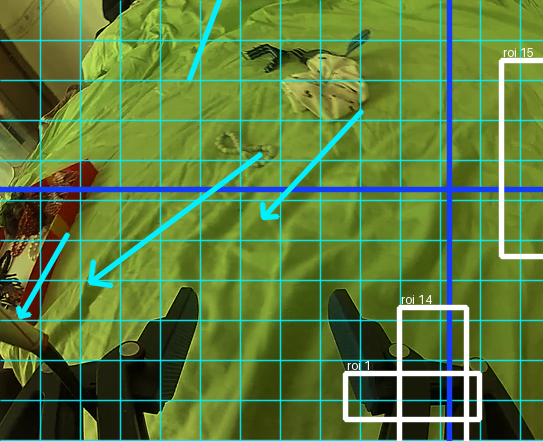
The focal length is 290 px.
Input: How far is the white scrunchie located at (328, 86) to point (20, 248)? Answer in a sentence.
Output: The estimated distance from point (20, 248) to the white scrunchie located at (328, 86) is 501 millimetres.
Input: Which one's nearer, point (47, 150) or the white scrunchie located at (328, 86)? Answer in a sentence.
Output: Of point (47, 150) and the white scrunchie located at (328, 86), the camera is closer to the white scrunchie located at (328, 86).
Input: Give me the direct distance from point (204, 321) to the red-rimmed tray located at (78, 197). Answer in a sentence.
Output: distance from point (204, 321) to the red-rimmed tray located at (78, 197) is roughly 298 millimetres
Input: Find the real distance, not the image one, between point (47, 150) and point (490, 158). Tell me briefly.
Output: Straight-line distance, point (47, 150) to point (490, 158): 882 millimetres.
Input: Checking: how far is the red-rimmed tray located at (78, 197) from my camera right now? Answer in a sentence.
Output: Relative to the camera, the red-rimmed tray located at (78, 197) sits at a depth of 336 millimetres.
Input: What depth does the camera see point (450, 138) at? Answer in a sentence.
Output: The distance from the camera to point (450, 138) is 192 millimetres.
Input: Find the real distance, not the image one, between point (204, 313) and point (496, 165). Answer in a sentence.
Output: As the crow flies, point (204, 313) to point (496, 165) is 240 millimetres.
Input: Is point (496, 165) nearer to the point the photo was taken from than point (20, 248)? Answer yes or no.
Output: Yes
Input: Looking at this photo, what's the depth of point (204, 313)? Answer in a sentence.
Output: In this image, the depth of point (204, 313) is roughly 179 millimetres.
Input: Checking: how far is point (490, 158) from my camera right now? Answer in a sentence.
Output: From where the picture was taken, point (490, 158) is about 167 millimetres away.
